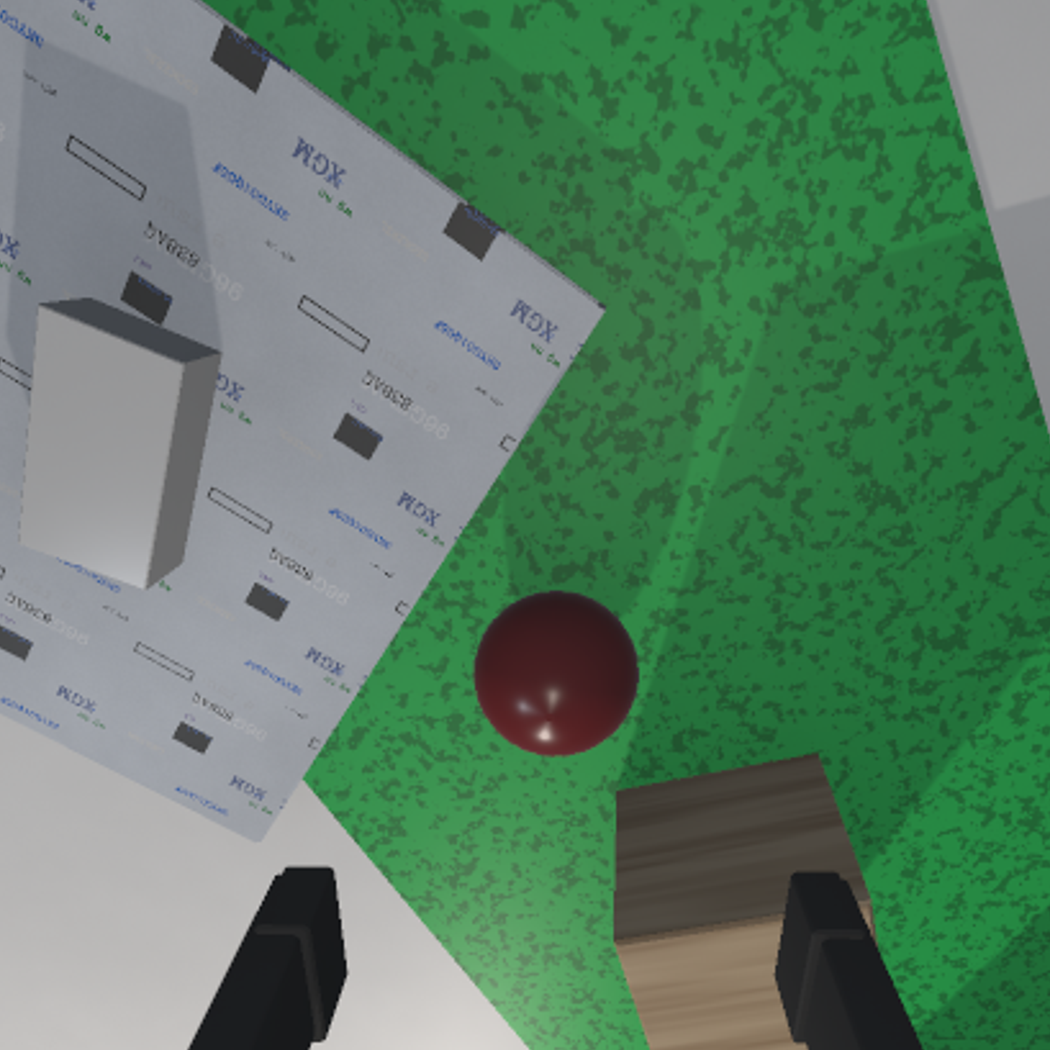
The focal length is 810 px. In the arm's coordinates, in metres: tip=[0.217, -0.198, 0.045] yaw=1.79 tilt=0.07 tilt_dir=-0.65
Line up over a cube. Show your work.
Cube: at (722, 915)
Going straight down, the gripper lands at: (580, 742)
Error right in the image ~ 0.037 m
Error up in the image ~ -0.035 m
Image right, in the arm's axes = (cos(yaw), sin(yaw)) = (cos(1.79), sin(1.79)) = (-0.217, 0.976)
Image up, in the arm's axes = (-sin(yaw), cos(yaw)) = (-0.976, -0.217)
Move = error right * image right + error up * image up = 0.037 * (-0.217, 0.976) + (-0.035) * (-0.976, -0.217) = (0.026, 0.044) m
Target = tip + move = (0.217, -0.198) + (0.026, 0.044) = (0.243, -0.154) m
Length of the move = sqrt(0.026**2 + 0.044**2) = 0.051 m
Lined up before the move (within 0.02 m)? 0.051 >= 0.02, so no
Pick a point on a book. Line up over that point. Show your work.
Book: at (309, 412)
Going straight down, the gripper lands at: (580, 742)
Error right in the image ~ -0.067 m
Error up in the image ~ 0.071 m
Image right, in the arm's axes = (cos(yaw), sin(yaw)) = (cos(1.79), sin(1.79)) = (-0.217, 0.976)
Image up, in the arm's axes = (-sin(yaw), cos(yaw)) = (-0.976, -0.217)
Move = error right * image right + error up * image up = -0.067 * (-0.217, 0.976) + 0.071 * (-0.976, -0.217) = (-0.055, -0.081) m
Target = tip + move = (0.217, -0.198) + (-0.055, -0.081) = (0.162, -0.279) m
Length of the move = sqrt((-0.055)**2 + (-0.081)**2) = 0.098 m
Lined up before the move (within 0.02 m)? 0.098 >= 0.02, so no
